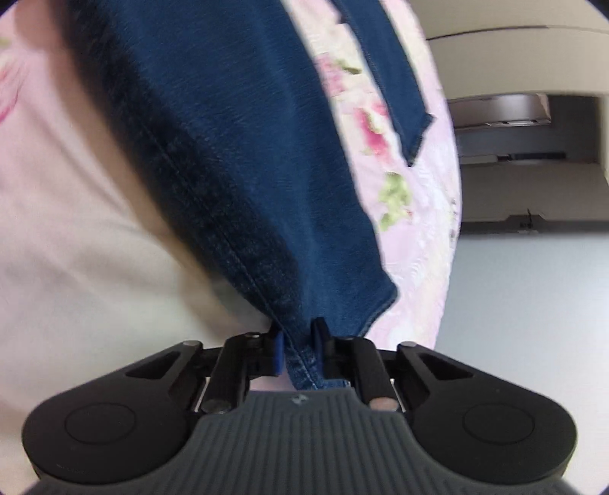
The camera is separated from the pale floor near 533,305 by 1311 mm.
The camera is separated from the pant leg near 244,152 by 134 mm.
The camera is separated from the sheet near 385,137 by 334 mm.
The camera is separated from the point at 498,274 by 1613 mm.
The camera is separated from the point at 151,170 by 109 mm.
